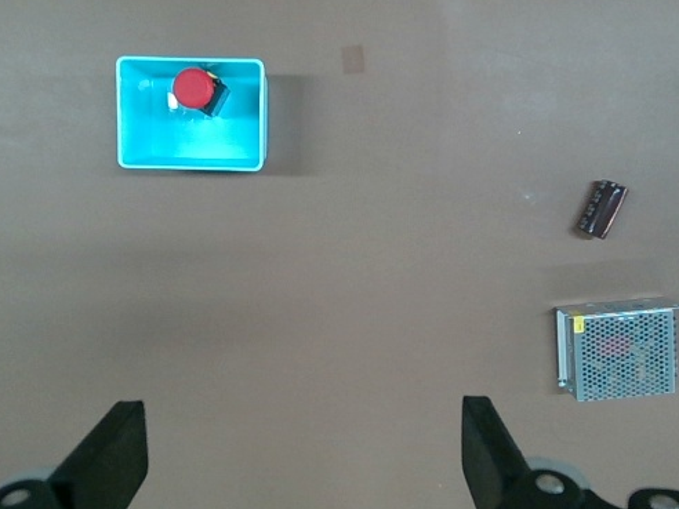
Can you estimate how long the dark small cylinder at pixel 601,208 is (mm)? 64 mm
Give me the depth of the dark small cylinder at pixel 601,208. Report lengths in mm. 577 mm
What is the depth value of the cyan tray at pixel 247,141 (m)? 0.59 m
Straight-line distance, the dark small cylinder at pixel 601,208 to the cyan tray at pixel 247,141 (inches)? 15 in
